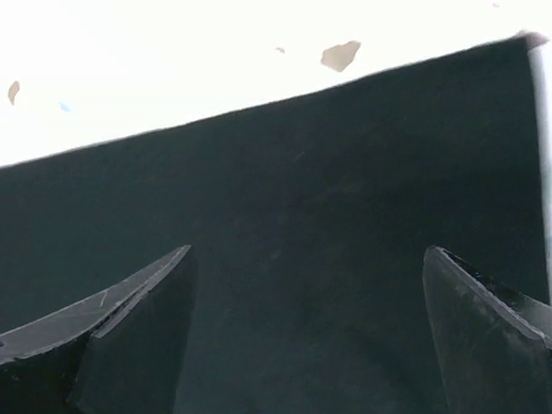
Give me the difference in range between the point at (312, 37) and the point at (487, 396), the first being farther. I need it in centimetres. Number only.
8.6
How far away does the point at (520, 300) sit from the point where this was shot? I need it in centimetres. Number only.
9.6
In terms of distance from the camera, does the point at (119, 306) exceed the point at (187, 3)?
Nope
Work out how far the point at (200, 266) is from the camera's viewpoint. I need it in centimetres. Number only.
22.9
depth from camera for the point at (52, 174)
I need it in centimetres. Number only.
25.6
How far from the point at (520, 300) is the point at (312, 37)? I need it in centimetres. Number only.
12.2
